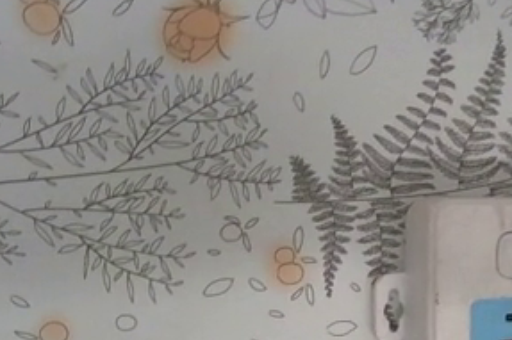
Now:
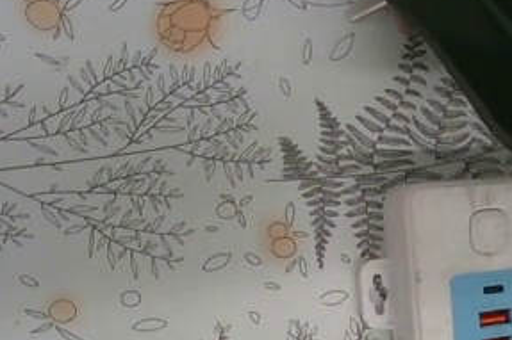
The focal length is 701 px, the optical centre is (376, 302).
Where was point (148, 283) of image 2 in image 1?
[145, 307]
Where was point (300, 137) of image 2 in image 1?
[313, 157]
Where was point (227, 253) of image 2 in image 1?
[229, 278]
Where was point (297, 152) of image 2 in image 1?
[309, 172]
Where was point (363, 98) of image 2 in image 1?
[382, 116]
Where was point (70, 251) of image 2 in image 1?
[63, 271]
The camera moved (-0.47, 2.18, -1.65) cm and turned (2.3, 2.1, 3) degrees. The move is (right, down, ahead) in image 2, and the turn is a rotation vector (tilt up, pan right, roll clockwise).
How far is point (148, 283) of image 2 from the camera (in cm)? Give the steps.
Match in image 1: (145, 307)
Lens distortion: small
With the camera's turn undone = (145, 307) rotated by (-2.3, -2.1, -3) degrees = (117, 348)
Shift in y = 348 − 283 = 65 px
Pixels from centre = 348 − 302 = 46 px
Depth = (focal length × move down − pixels from centre × move ahead) / shift = (701 × 2.18 − 46 × (-1.65)) / 65 = (1528.18 − (-75.9)) / 65 = 1604.08 / 65 = 24.7 cm
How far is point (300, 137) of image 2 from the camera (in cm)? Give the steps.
Match in image 1: (313, 157)
Lens distortion: small
With the camera's turn undone = (313, 157) rotated by (-2.3, -2.1, -3) degrees = (281, 190)
Shift in y = 190 − 137 = 53 px
Pixels from centre = 190 − 302 = -112 px
Depth = (focal length × move down − pixels from centre × move ahead) / shift = (701 × 2.18 − (-112) × (-1.65)) / 53 = (1528.18 − 184.8) / 53 = 1343.38 / 53 = 25.3 cm
